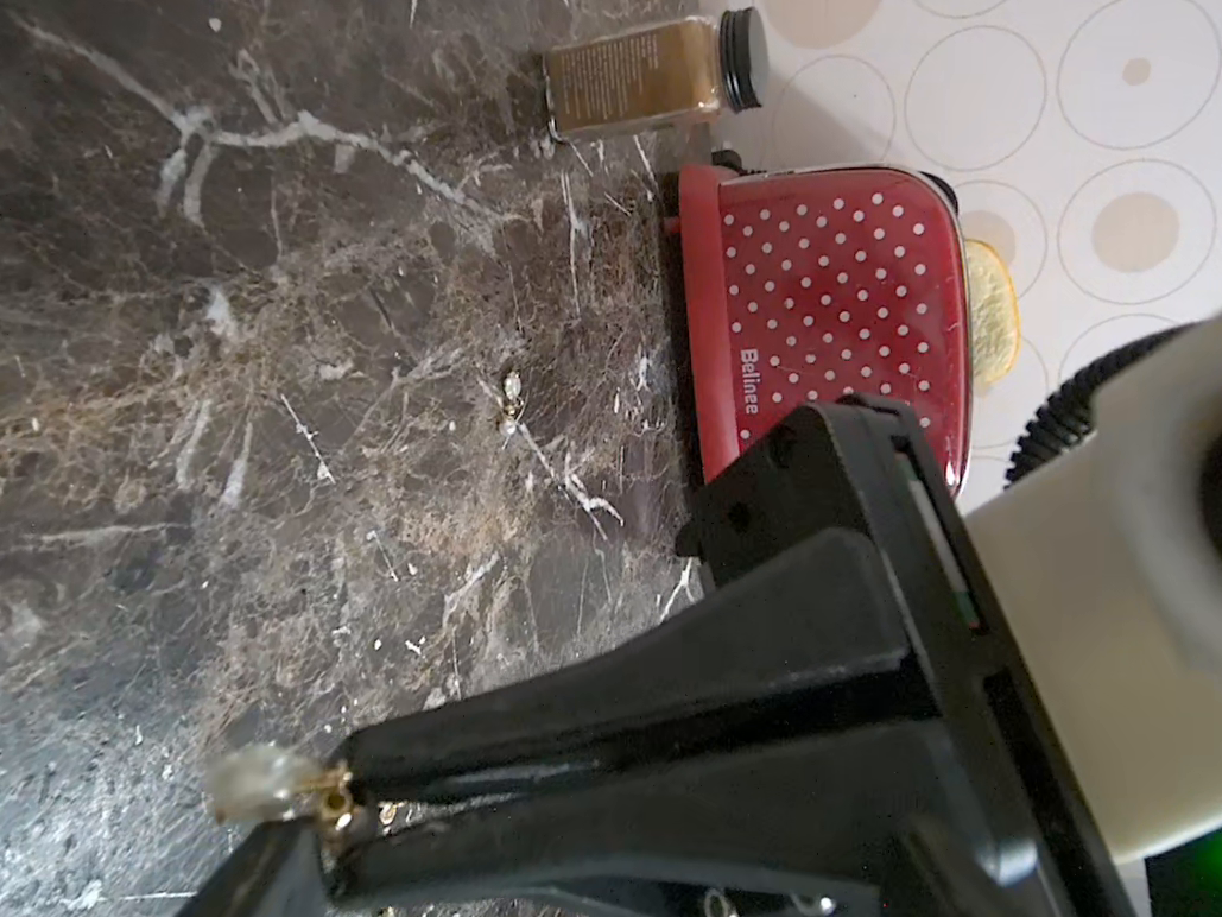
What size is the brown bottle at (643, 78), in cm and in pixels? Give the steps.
Actual size ~ 10.9 cm
Endpoints: (547, 94), (766, 58)
Apparent size = sqrt((766 - 547)**2 + (94 - 58)**2) = 222 px
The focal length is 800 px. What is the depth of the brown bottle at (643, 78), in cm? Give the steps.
Distance from the camera = focal length * actual size / apparent size = 800 * 10.9 / 222 = 39.3 cm
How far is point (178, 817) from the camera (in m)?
0.210
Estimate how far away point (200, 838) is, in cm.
21.7
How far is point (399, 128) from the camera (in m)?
0.300
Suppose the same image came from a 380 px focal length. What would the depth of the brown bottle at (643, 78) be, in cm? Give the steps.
Distance from the camera = focal length * actual size / apparent size = 380 * 10.9 / 222 = 18.7 cm
